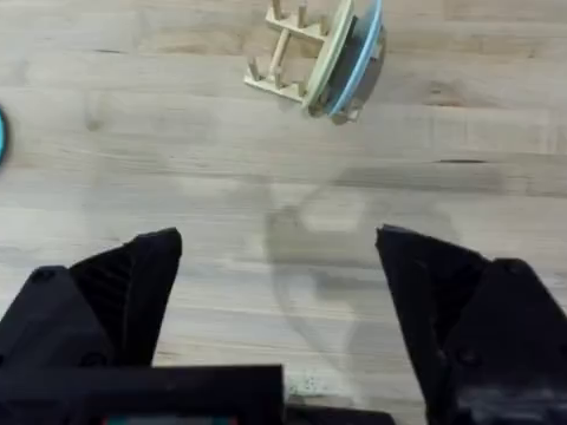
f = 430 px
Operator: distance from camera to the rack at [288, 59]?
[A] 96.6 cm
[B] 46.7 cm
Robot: B
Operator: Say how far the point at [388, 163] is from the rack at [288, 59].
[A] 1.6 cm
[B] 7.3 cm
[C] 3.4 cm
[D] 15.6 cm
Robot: D
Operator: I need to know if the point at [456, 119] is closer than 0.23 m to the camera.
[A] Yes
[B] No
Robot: B
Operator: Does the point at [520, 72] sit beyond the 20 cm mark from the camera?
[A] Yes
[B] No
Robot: A
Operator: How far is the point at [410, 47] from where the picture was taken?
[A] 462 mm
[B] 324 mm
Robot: A
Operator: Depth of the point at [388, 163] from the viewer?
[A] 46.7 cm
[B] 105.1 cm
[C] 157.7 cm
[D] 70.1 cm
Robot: A
